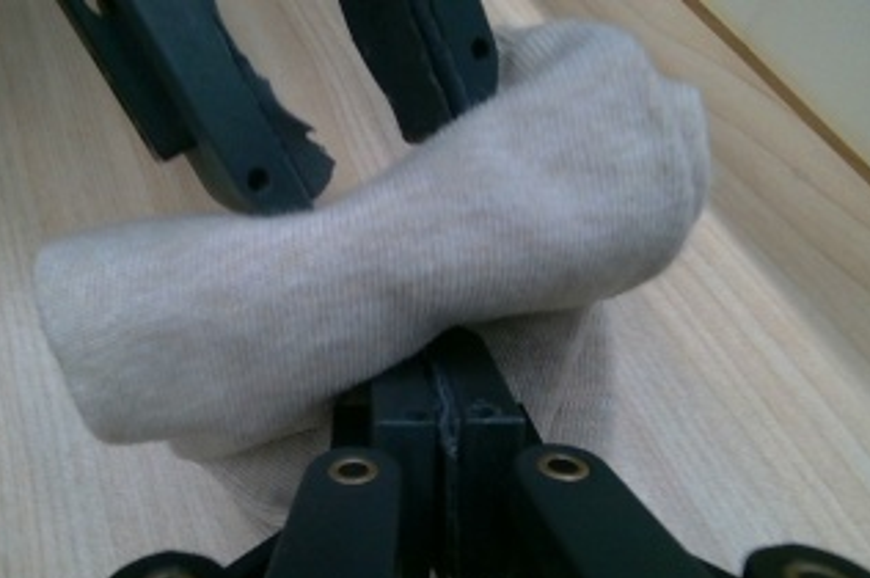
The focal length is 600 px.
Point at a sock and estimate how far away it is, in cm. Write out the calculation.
Position in the image: (364, 290)
Opposite edges: (110, 440), (705, 171)
Apparent size = sqrt((705 - 110)^2 + (440 - 171)^2) = 653 px
Actual size ≈ 8.1 cm
Distance = focal length * actual size / apparent size = 600 * 8.1 / 653 = 7.4 cm
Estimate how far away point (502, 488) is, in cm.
6.3
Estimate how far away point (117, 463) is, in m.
0.117
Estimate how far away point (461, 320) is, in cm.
7.2
